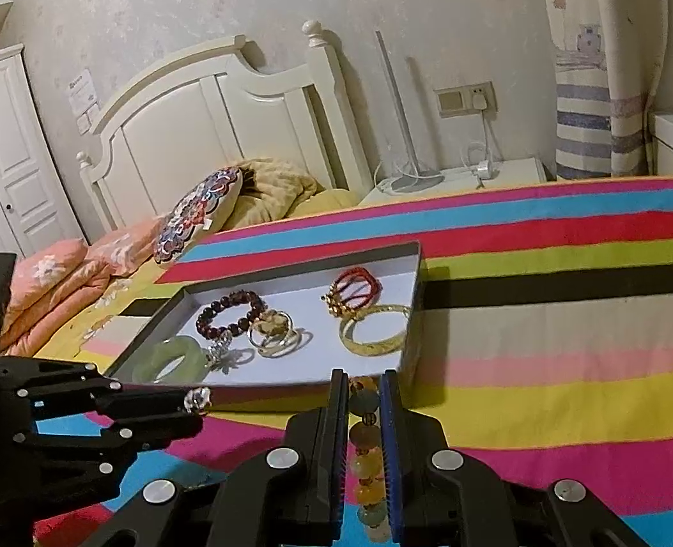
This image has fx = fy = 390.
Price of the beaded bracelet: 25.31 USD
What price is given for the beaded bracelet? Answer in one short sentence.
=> The beaded bracelet's price is 25.31 USD.
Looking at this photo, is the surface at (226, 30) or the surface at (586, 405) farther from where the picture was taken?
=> surface at (226, 30)
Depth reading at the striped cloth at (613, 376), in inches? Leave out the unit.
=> 7.4
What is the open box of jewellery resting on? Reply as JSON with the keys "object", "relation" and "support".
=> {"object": "open box of jewellery", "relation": "on", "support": "striped cloth"}
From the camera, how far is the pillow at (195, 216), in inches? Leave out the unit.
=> 41.2
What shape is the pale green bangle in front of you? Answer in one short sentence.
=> The pale green bangle is ring-shaped.
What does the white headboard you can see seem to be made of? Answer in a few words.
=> Painted wood
